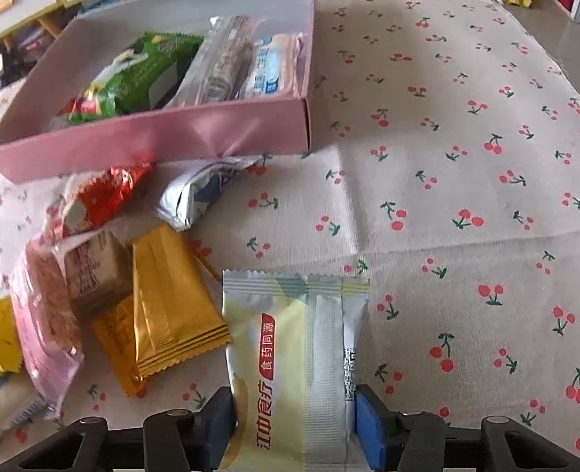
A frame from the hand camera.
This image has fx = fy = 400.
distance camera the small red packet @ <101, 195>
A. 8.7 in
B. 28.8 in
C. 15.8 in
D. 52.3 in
A
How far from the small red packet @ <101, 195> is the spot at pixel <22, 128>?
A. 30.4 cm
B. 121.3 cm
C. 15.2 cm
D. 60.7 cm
C
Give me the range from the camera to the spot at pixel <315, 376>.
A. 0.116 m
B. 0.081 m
A
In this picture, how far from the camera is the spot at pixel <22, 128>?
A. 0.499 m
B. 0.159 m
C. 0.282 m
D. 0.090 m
C
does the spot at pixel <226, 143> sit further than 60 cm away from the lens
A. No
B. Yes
A
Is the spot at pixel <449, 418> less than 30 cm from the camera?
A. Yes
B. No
A
